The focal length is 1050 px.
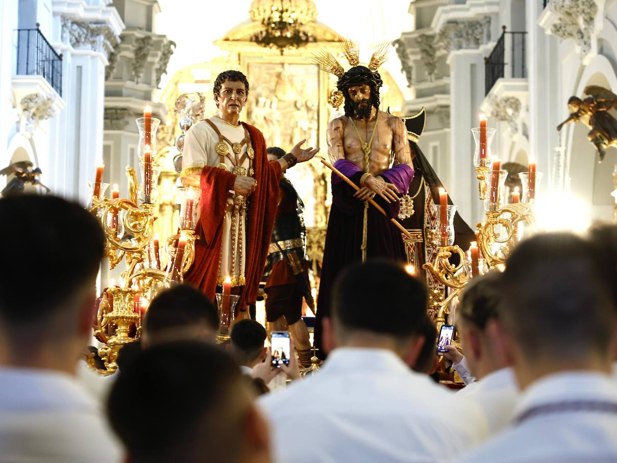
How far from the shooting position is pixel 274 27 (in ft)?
67.7

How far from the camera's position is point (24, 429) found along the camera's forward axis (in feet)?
6.33

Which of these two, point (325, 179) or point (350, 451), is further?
point (325, 179)

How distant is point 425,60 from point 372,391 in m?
20.2

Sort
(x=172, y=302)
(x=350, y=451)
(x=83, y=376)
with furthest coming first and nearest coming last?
(x=172, y=302), (x=83, y=376), (x=350, y=451)

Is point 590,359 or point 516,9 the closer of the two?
point 590,359

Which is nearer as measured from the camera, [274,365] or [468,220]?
[274,365]

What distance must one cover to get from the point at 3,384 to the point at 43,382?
0.24ft

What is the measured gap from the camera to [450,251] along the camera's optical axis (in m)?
7.21

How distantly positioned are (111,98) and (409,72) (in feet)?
20.8

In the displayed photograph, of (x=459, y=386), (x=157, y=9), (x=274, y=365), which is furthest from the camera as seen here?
(x=157, y=9)

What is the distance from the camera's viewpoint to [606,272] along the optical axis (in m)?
2.72

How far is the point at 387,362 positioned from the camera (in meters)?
2.58

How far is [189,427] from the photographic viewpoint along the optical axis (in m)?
1.72

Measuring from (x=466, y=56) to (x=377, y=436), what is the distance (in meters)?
19.0

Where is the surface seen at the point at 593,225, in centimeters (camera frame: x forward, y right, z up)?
(332, 90, 2)

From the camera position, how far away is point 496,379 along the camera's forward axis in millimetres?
3078

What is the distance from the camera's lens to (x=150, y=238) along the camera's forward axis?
723 cm

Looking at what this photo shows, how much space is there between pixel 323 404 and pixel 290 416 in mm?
82

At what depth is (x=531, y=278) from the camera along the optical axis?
6.76 ft

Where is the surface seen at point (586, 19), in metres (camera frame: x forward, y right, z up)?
(13.53, 3.59, 2.74)

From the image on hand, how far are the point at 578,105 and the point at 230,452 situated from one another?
11064 mm

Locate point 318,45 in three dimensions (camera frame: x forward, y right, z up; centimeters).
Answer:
(2280, 21, 405)
